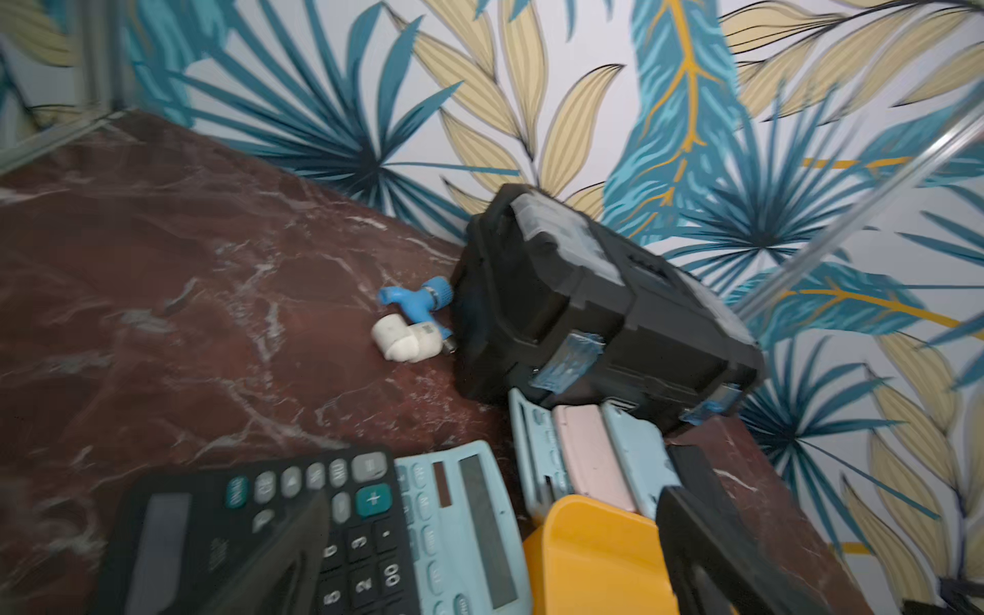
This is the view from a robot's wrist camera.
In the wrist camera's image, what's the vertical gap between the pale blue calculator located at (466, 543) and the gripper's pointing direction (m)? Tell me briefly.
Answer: Roughly 0.180 metres down.
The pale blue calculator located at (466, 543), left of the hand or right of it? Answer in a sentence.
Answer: I'd say left.
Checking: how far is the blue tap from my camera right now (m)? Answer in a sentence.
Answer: I'd say 0.413 metres.
